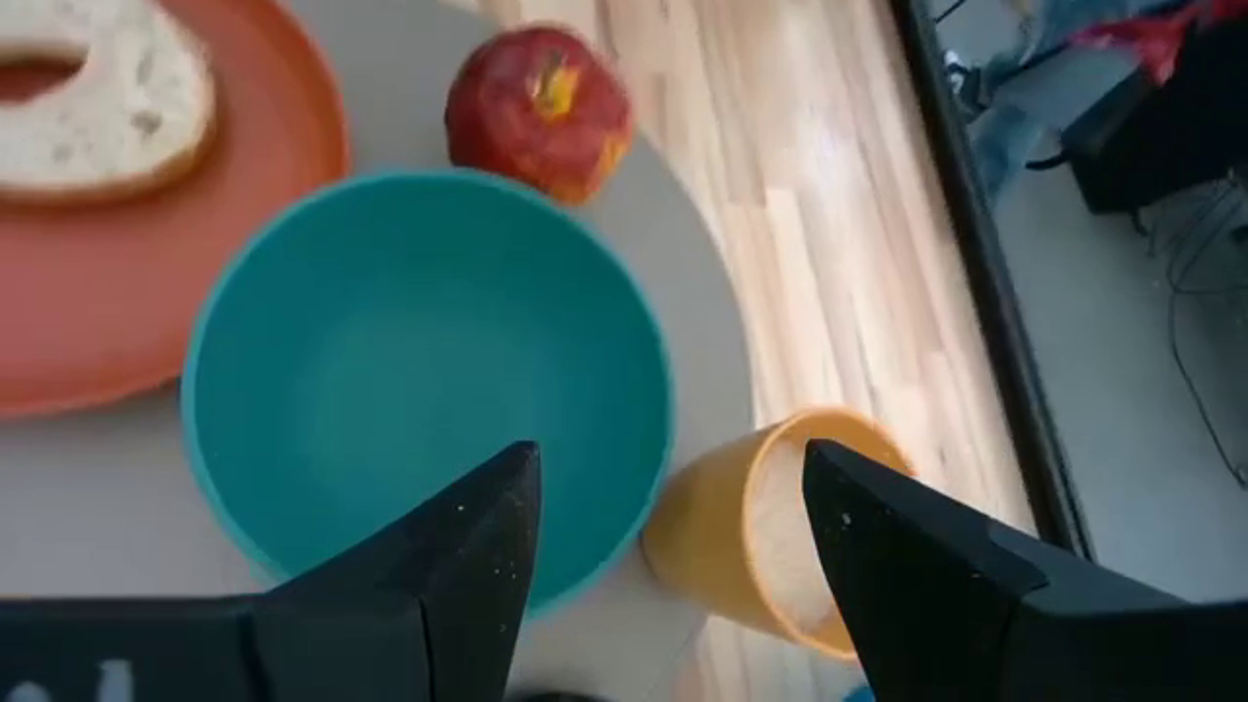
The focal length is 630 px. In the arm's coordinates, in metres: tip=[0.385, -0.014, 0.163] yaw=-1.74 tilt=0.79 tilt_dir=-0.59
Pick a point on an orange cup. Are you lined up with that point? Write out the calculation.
Orange cup: at (771, 525)
Going straight down, the gripper lands at: (492, 528)
Gap right in the picture ≈ 0.082 m
Gap up in the picture ≈ -0.002 m
Picture right, in the arm's axes = (cos(yaw), sin(yaw)) = (cos(-1.74), sin(-1.74)) = (-0.168, -0.986)
Picture up, in the arm's axes = (-sin(yaw), cos(yaw)) = (0.986, -0.168)
Move = gap right × picture right + gap up × picture up = 0.082 × (-0.168, -0.986) + (-0.002) × (0.986, -0.168) = (-0.016, -0.081) m
Target = tip + move = (0.385, -0.014) + (-0.016, -0.081) = (0.369, -0.095) m
Distance to move = √((-0.016)² + (-0.081)²) = 0.083 m
Lined up (within 0.02 m)? 0.083 ≥ 0.02, so no
